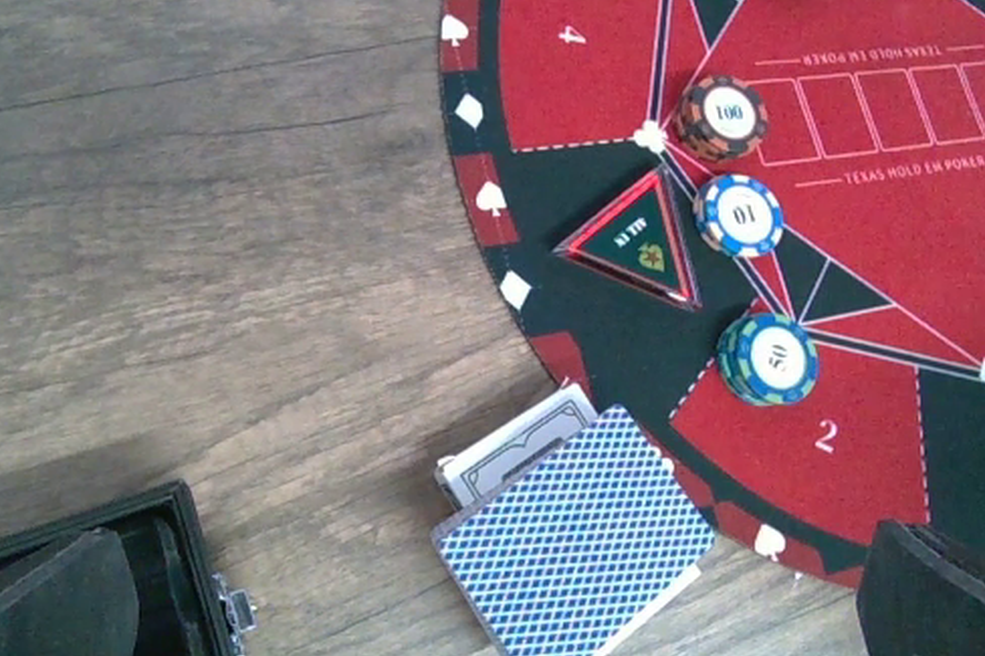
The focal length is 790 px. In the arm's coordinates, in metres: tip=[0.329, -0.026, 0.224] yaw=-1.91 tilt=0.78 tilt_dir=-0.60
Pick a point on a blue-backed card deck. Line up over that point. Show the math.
Blue-backed card deck: pixel (594, 537)
Where the gripper would land: (357, 553)
Error right in the image ≈ 0.080 m
Error up in the image ≈ 0.005 m
Image right, in the arm's axes = (cos(yaw), sin(yaw)) = (cos(-1.91), sin(-1.91)) = (-0.333, -0.943)
Image up, in the arm's axes = (-sin(yaw), cos(yaw)) = (0.943, -0.333)
Move = error right × image right + error up × image up = 0.080 × (-0.333, -0.943) + 0.005 × (0.943, -0.333) = (-0.022, -0.077) m
Target = tip + move = (0.329, -0.026) + (-0.022, -0.077) = (0.307, -0.103) m
Length of the move = √((-0.022)² + (-0.077)²) = 0.080 m
Lined up before moving (within 0.02 m)? 0.080 ≥ 0.02, so no
